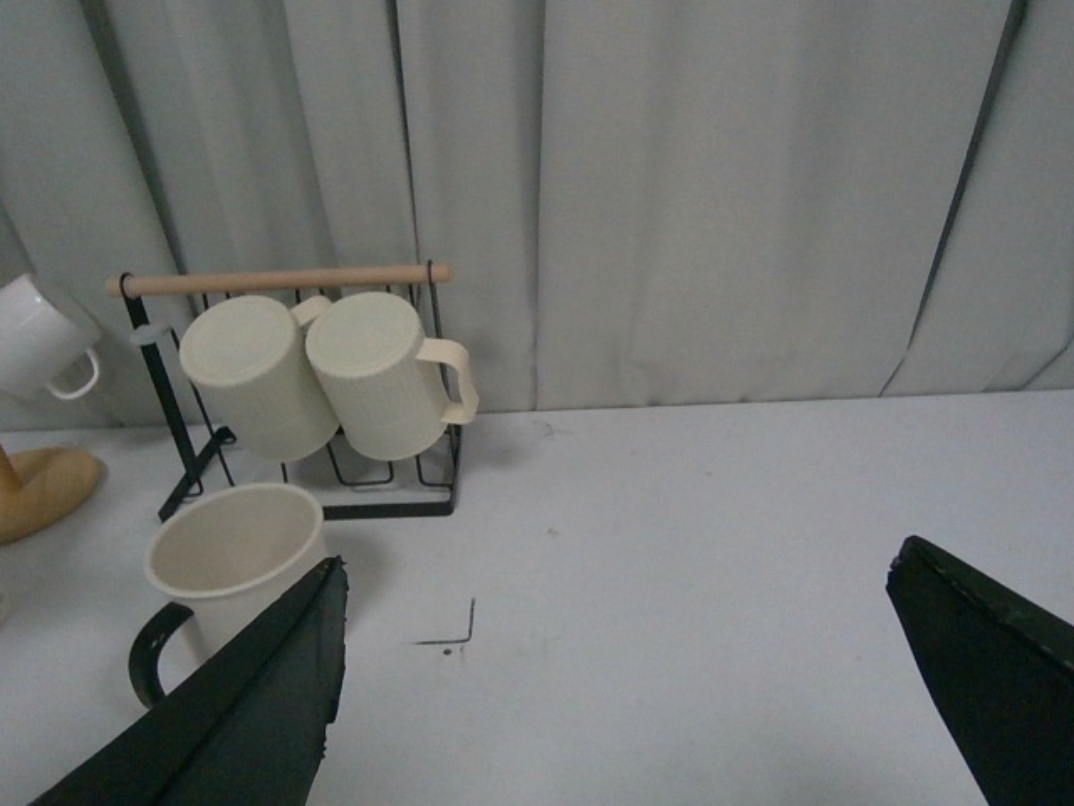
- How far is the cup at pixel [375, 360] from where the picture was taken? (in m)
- approximately 0.418 meters
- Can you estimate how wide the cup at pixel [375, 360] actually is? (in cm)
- approximately 9.1 centimeters
